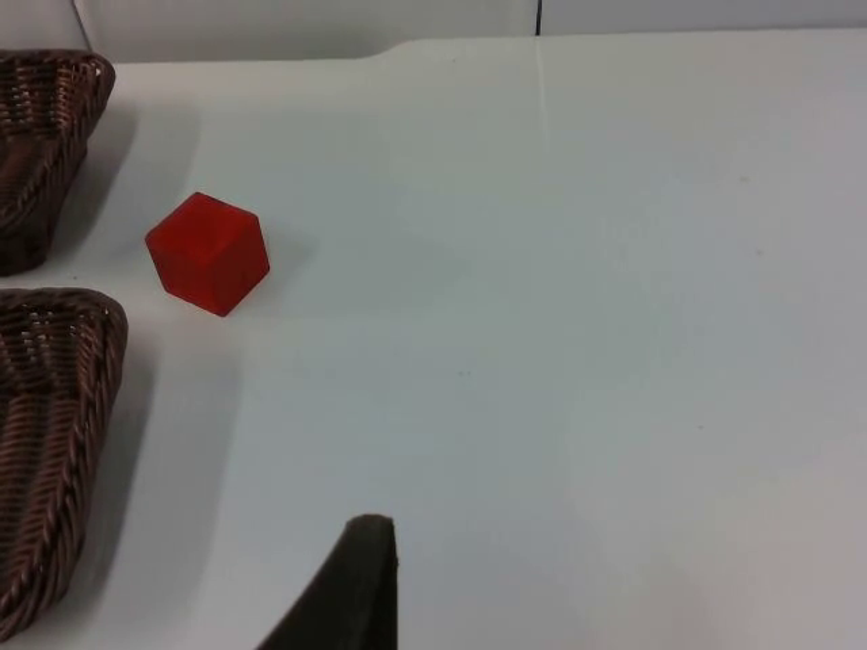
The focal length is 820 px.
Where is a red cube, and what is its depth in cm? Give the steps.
Position in the image: (207, 252)
Edge pixels: (169, 292), (250, 211)
Size in pixels = √((250 − 169)² + (292 − 211)²) = 115 px
Real size ≈ 7.5 cm
Depth = focal length × real size / size in pixels = 820 × 7.5 / 115 = 53.5 cm
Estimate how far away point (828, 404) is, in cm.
46.7
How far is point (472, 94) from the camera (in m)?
0.676
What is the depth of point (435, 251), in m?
0.558
